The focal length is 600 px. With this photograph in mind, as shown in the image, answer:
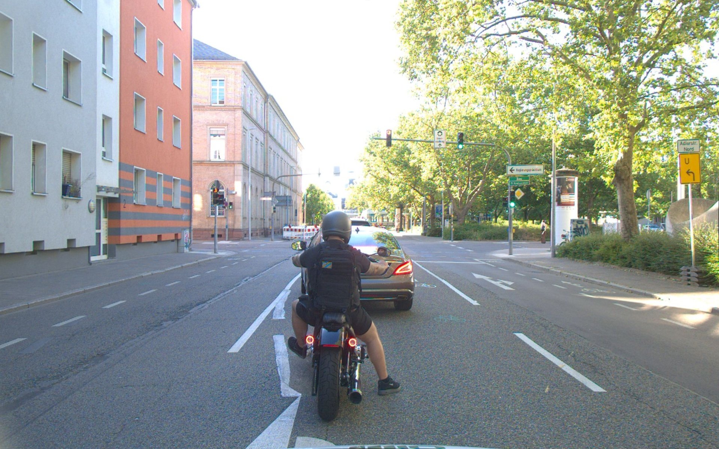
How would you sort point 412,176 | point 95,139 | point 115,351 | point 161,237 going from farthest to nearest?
point 412,176 → point 161,237 → point 95,139 → point 115,351

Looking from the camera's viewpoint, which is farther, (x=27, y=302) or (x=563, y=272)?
(x=563, y=272)

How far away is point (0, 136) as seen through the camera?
48.5 ft

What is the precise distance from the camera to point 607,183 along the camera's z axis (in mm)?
26517

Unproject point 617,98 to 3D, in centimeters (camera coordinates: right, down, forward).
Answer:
(879, -404, 2105)

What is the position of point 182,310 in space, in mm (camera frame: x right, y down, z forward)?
(-3305, 1544, 10945)

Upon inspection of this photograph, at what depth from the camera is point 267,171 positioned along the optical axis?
6062 centimetres

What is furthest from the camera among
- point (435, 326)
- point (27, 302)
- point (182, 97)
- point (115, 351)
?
point (182, 97)

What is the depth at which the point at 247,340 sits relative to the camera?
25.9 feet

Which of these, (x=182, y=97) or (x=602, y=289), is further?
(x=182, y=97)

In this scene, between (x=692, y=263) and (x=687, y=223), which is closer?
(x=692, y=263)

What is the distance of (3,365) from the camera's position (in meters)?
6.66

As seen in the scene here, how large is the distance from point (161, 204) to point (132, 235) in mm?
3881

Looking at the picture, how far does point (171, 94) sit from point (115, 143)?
22.9 ft

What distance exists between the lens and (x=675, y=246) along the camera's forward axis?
16778 mm

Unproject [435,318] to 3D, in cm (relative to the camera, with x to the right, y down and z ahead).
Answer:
(113, 151, 980)

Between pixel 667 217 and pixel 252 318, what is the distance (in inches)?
549

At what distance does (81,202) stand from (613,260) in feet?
57.6

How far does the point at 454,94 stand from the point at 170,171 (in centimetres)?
1326

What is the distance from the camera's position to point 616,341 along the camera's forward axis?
8.20m

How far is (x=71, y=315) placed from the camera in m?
10.3

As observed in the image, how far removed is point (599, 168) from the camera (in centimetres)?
2140

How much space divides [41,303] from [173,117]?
698 inches
